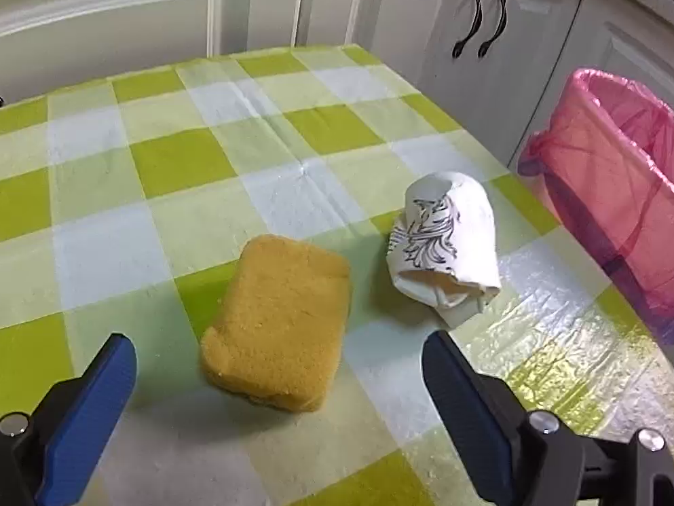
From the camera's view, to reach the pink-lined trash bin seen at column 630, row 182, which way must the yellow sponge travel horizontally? Right.
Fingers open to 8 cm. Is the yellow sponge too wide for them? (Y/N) N.
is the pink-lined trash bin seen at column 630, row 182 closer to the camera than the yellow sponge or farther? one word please Farther.
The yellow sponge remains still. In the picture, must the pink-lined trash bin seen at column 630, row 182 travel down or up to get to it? Down.
